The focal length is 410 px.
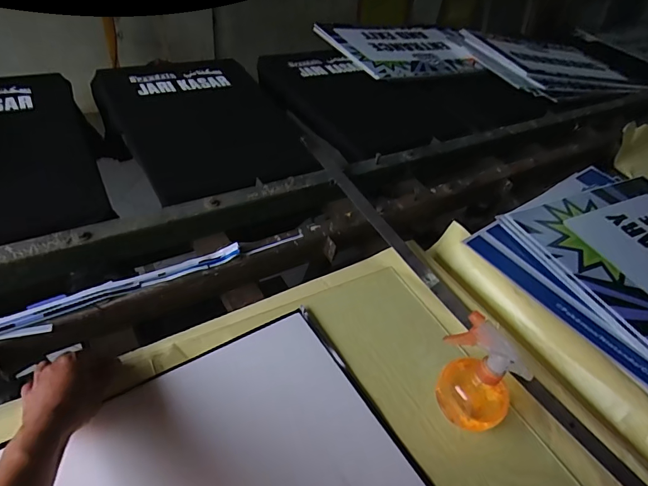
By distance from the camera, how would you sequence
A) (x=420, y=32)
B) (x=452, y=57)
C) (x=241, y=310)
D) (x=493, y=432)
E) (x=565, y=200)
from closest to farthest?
1. (x=493, y=432)
2. (x=241, y=310)
3. (x=565, y=200)
4. (x=452, y=57)
5. (x=420, y=32)

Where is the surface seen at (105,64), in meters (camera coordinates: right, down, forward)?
(-1.216, -0.993, 2.293)

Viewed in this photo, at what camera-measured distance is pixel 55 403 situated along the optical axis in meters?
0.423

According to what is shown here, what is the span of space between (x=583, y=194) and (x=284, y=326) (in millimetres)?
648

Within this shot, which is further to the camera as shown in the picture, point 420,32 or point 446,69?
point 420,32

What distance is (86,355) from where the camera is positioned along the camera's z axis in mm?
548

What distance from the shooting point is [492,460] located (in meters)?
0.521

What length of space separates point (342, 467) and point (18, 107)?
102.7 cm

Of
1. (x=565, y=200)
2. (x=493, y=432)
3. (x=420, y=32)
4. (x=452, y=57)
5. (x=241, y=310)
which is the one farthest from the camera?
(x=420, y=32)

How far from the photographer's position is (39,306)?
0.539m

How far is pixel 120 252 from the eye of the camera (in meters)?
0.668

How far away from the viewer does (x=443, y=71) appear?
1341mm

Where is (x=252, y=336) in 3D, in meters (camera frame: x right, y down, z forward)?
(-0.103, 0.136, 0.594)

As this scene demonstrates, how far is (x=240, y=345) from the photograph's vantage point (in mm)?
585

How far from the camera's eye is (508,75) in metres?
1.332

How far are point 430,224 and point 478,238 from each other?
0.486 ft

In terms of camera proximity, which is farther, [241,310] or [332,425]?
[241,310]

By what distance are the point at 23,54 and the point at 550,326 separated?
2.715 metres

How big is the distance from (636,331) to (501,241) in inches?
8.89

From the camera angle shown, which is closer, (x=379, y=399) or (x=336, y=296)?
(x=379, y=399)

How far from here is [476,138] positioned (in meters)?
1.062

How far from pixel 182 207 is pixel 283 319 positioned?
0.290 m

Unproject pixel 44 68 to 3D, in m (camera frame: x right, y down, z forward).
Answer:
(-1.504, -0.938, 2.214)
